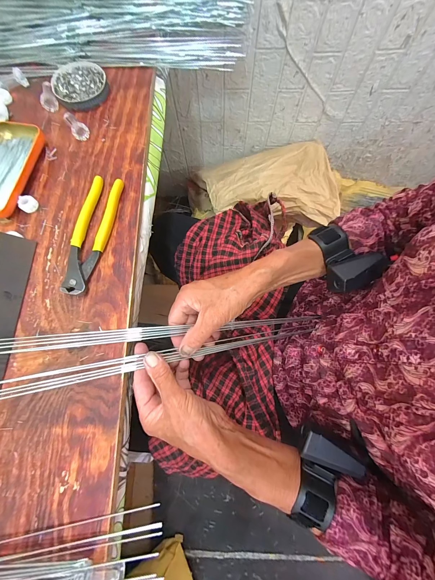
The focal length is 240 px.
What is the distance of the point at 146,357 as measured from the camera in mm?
277

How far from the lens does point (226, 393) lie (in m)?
0.427

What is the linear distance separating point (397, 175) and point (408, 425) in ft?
3.951

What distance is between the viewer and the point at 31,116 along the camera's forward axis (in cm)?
36.6

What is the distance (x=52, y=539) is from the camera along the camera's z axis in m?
0.239

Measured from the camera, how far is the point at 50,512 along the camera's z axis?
0.246 meters

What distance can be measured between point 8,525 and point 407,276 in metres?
0.458

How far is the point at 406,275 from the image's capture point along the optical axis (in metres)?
0.215

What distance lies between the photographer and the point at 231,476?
0.236 meters

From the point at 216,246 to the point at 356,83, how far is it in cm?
68.7

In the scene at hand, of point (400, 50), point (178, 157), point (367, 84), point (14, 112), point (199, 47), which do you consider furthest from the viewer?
point (178, 157)

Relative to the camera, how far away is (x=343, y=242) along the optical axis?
298mm

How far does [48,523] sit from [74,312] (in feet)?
0.709

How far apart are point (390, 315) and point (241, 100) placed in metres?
0.793

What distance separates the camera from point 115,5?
411 mm

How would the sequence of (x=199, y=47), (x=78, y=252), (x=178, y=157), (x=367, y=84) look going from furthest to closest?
(x=178, y=157) > (x=367, y=84) > (x=199, y=47) > (x=78, y=252)

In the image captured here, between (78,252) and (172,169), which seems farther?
(172,169)

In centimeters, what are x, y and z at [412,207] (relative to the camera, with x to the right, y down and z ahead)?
(21.1, -8.9, 25.9)

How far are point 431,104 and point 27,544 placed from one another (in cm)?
128.5

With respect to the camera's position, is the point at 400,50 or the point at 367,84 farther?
the point at 367,84

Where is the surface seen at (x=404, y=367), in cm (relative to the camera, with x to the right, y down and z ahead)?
(15.3, 6.3, 19.6)

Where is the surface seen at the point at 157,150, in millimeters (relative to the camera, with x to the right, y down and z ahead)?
(-98, -227, 389)

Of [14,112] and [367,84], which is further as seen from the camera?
[367,84]
